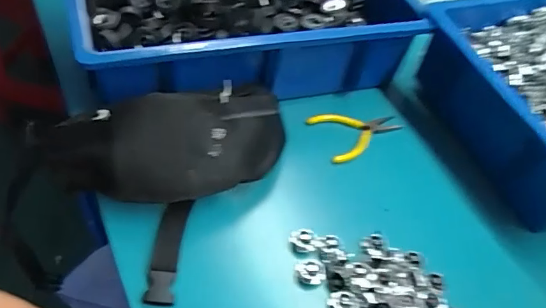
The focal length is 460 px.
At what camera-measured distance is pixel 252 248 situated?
48.4 cm

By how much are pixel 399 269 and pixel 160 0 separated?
45.5 centimetres

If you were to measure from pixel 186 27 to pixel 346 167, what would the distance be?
0.913ft

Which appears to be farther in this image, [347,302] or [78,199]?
[78,199]

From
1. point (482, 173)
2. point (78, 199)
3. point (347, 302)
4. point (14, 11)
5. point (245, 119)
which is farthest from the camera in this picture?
point (14, 11)

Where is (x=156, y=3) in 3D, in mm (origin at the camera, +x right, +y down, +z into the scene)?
(-159, -204, 628)

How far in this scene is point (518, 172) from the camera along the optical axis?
551mm

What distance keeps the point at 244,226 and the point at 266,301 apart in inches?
3.52

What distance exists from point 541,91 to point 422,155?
0.17 metres

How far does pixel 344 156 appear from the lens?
58.2 cm

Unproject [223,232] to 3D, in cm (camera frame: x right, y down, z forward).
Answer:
(-5.4, 8.6, 49.5)

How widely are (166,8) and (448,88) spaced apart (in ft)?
1.28

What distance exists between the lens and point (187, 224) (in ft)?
1.55

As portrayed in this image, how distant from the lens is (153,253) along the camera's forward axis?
449mm

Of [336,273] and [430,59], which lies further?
[430,59]

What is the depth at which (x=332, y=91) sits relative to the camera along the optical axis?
0.66 metres

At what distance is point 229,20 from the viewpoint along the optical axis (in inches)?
24.89

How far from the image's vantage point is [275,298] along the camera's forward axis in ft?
1.48

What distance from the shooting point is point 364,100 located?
26.01 inches

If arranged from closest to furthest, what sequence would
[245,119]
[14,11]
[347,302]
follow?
1. [347,302]
2. [245,119]
3. [14,11]

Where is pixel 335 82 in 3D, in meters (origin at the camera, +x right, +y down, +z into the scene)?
(0.085, -0.097, 0.644)

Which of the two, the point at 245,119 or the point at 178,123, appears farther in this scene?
the point at 245,119

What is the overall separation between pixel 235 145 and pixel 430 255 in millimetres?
246
